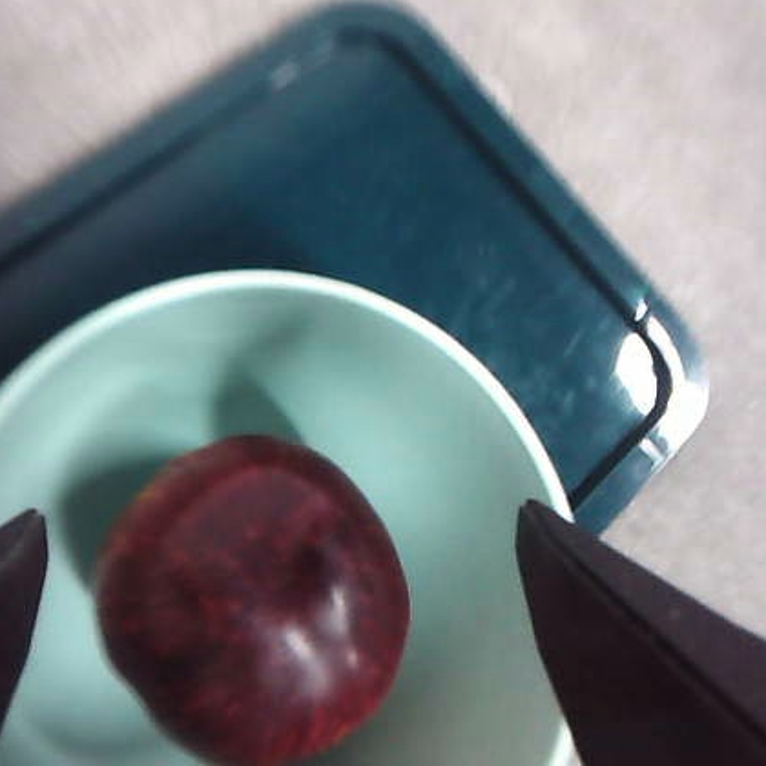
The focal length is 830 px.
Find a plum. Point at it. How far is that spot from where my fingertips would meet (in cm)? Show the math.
Where the fingertips would meet: at (292, 528), depth ≈ 12.3 cm
Plum: at (250, 599), depth ≈ 14.7 cm
Forward = object depth - fingertip depth = 14.7 - 12.3 = 2.4 cm
Right of the fingertips ≈ -0.7 cm
Down from the fingertips ≈ 1.8 cm
Distance = sqrt(forward^2 + right^2 + down^2) = sqrt(2.4^2 + (-0.7)^2 + 1.8^2) = 3.1 cm
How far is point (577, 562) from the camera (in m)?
0.101
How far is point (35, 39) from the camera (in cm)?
23.1
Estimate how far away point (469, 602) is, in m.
0.181
